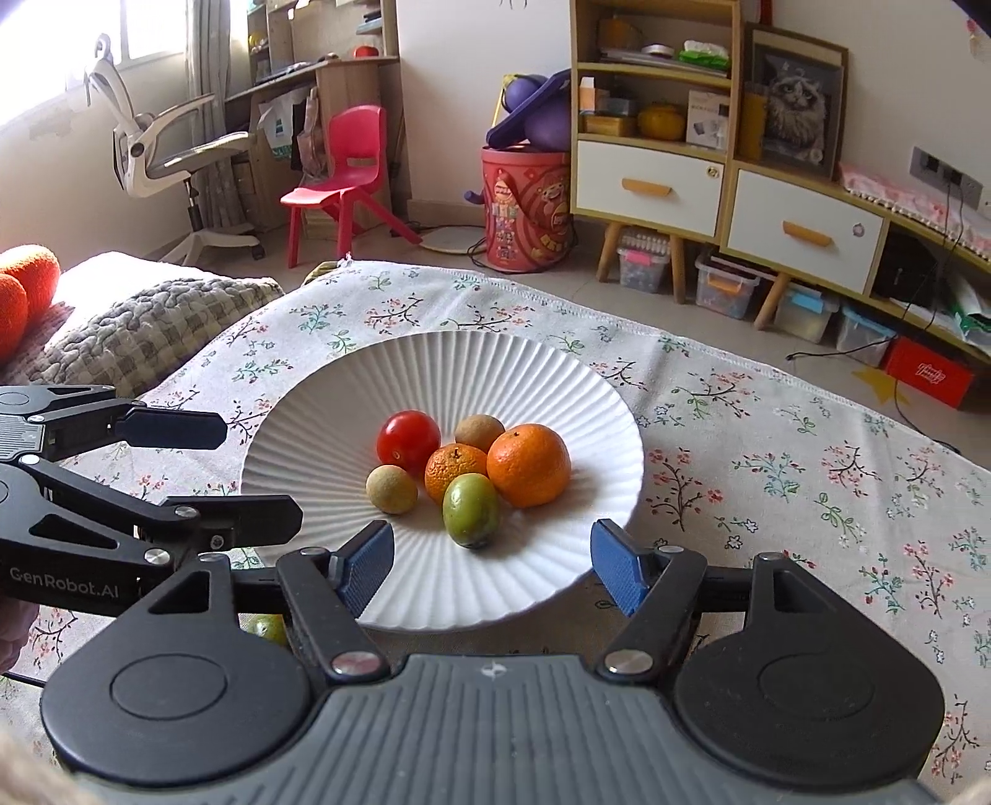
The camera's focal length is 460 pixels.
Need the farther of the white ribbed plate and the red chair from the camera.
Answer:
red chair
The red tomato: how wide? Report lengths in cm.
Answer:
3.2
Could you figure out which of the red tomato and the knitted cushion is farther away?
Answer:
knitted cushion
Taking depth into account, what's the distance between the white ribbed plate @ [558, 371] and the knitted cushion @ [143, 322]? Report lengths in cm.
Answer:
40.9
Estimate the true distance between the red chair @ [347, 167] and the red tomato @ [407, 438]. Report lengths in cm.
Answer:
143.8
